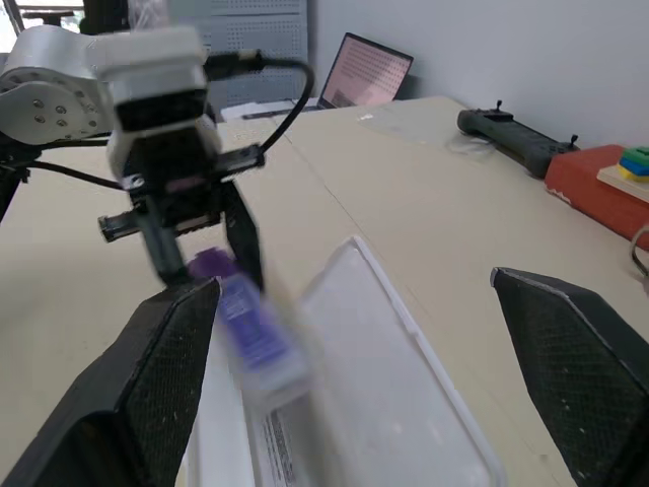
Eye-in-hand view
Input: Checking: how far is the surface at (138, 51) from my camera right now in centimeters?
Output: 16.4 centimetres
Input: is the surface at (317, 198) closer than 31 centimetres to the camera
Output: Nope
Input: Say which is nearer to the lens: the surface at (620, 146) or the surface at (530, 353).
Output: The surface at (530, 353)
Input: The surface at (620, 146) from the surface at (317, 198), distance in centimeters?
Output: 43.5 centimetres
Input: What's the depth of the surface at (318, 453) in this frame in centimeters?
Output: 25.6 centimetres
